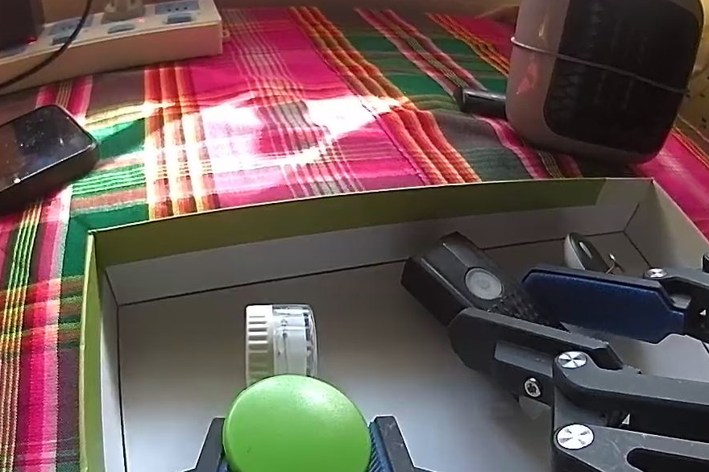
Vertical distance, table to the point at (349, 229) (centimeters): 2.3
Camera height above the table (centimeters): 13.5
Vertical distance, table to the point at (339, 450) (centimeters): 3.9
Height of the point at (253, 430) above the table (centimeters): 3.9
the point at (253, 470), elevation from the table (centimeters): 3.9
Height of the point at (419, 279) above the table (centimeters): 2.0
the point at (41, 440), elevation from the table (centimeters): 0.0
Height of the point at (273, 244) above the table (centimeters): 2.1
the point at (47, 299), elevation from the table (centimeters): 0.0
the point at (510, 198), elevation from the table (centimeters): 3.0
